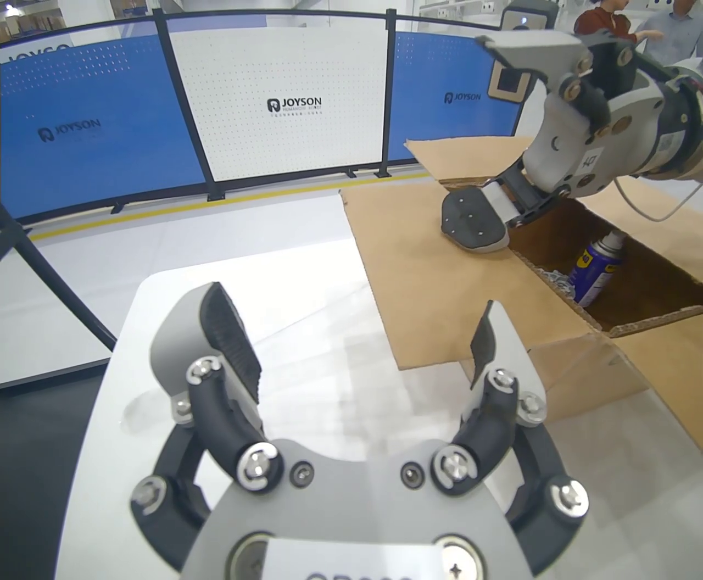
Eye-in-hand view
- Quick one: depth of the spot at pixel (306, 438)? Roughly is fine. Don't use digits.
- twenty-five centimetres
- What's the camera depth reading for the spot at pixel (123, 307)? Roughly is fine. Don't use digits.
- one hundred twenty-four centimetres
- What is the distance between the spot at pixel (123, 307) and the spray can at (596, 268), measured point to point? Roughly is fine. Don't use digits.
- one hundred seventy-four centimetres
